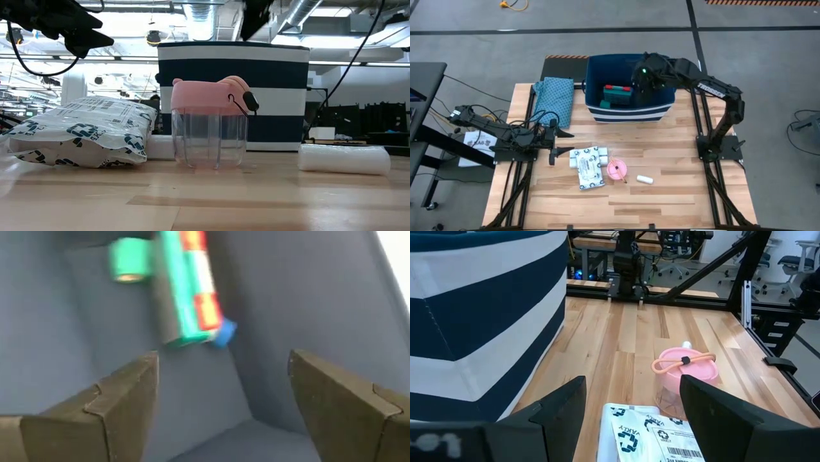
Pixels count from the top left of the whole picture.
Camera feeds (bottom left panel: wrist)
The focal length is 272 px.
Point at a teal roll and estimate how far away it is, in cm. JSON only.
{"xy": [128, 257], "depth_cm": 37.9}
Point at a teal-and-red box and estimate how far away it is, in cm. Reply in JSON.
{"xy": [184, 278], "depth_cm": 30.8}
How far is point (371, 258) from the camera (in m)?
0.24
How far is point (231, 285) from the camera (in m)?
0.40
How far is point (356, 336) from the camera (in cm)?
26.7
